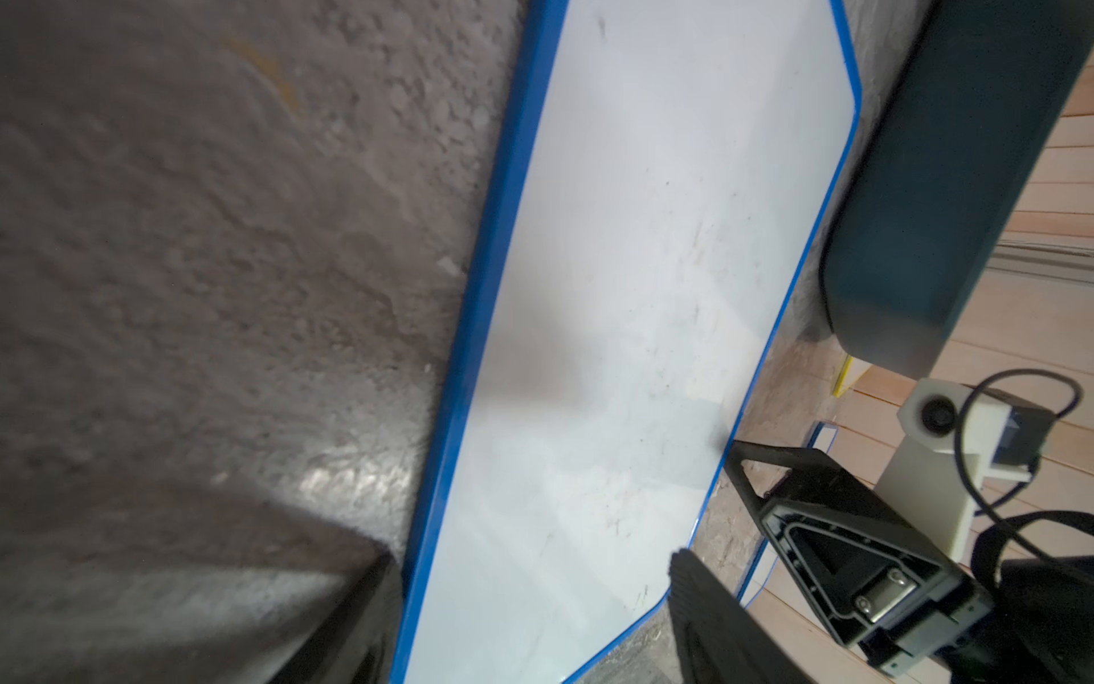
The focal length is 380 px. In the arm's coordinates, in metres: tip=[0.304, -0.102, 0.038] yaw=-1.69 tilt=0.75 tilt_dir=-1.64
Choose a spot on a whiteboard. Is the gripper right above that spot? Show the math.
Whiteboard: pixel (658, 195)
Going straight down, the gripper lands at: (485, 513)
Offset right in the image ≈ 0.061 m
Offset up in the image ≈ 0.078 m
Image right, in the arm's axes = (cos(yaw), sin(yaw)) = (cos(-1.69), sin(-1.69)) = (-0.119, -0.993)
Image up, in the arm's axes = (-sin(yaw), cos(yaw)) = (0.993, -0.119)
Move = offset right × image right + offset up × image up = 0.061 × (-0.119, -0.993) + 0.078 × (0.993, -0.119) = (0.070, -0.070) m
Goal = tip + move = (0.304, -0.102) + (0.070, -0.070) = (0.374, -0.172) m
Distance to move = √(0.070² + (-0.070)²) = 0.099 m
Lined up (within 0.02 m)? 0.099 ≥ 0.02, so no
